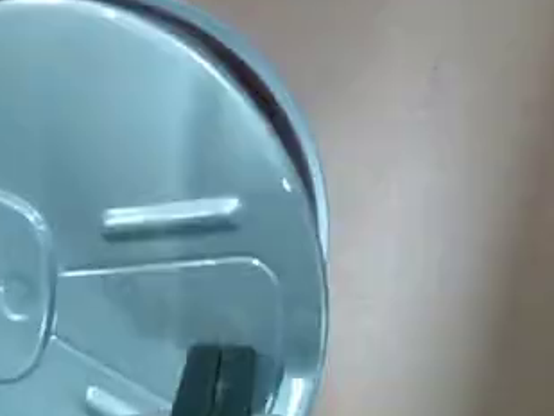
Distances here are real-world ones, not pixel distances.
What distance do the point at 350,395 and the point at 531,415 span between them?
0.179 m

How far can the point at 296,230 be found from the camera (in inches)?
6.80

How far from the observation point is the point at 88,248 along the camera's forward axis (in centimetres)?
17.3

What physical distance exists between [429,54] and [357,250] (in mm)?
143

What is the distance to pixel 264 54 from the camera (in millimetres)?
425

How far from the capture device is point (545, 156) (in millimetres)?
534

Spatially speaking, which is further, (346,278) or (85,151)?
(346,278)

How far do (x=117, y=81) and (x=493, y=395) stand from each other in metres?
0.490

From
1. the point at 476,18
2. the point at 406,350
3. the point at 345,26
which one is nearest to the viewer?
the point at 345,26

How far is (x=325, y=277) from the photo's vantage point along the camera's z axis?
17.7 cm

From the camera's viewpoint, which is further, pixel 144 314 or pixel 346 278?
pixel 346 278

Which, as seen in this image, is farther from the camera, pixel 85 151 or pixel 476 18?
pixel 476 18

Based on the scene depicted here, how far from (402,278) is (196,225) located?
13.93 inches

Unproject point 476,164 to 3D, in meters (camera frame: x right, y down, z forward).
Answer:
(0.145, -0.033, 0.508)

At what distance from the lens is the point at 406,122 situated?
0.477 metres

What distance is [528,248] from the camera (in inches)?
21.52

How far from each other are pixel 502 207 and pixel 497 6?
0.487 feet

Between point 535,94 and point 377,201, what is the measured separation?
0.151 meters

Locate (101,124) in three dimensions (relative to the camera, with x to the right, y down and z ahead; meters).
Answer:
(-0.042, -0.020, 0.165)

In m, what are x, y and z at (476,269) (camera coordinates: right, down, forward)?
(0.149, 0.046, 0.530)

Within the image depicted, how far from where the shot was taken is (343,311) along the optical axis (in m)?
0.491

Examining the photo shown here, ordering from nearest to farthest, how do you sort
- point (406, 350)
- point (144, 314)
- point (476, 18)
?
point (144, 314) < point (476, 18) < point (406, 350)

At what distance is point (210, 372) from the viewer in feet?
0.460
